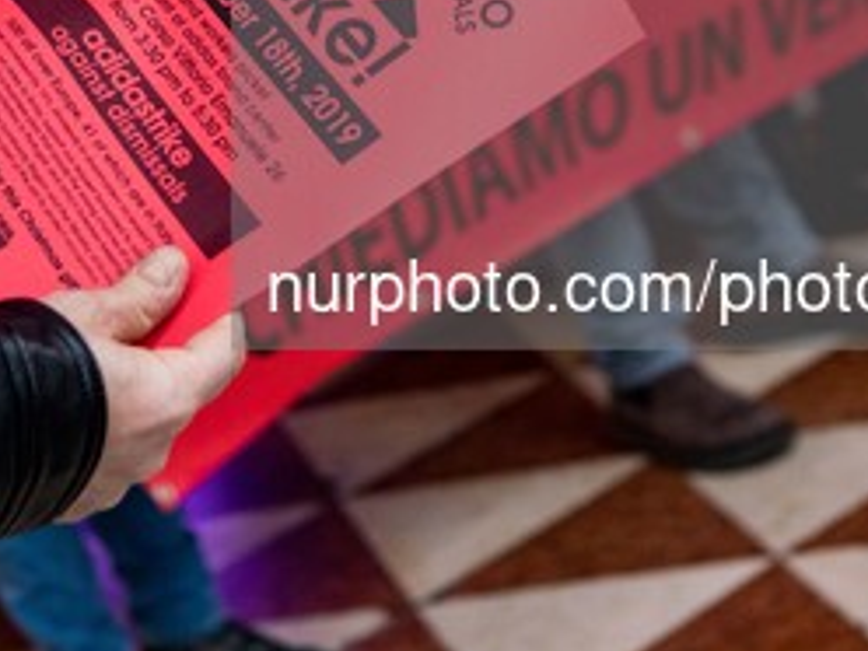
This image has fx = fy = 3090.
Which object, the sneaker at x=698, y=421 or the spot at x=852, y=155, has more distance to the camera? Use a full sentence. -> Comparing the sneaker at x=698, y=421 with the spot at x=852, y=155, the object at greater depth is the spot at x=852, y=155.
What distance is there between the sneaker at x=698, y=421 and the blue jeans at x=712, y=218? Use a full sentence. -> The straight-line distance between the sneaker at x=698, y=421 and the blue jeans at x=712, y=218 is 0.9 feet.
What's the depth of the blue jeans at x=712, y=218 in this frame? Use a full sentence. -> The distance between the lens and the blue jeans at x=712, y=218 is 13.5 feet.
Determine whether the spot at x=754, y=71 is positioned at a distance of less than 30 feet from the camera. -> yes
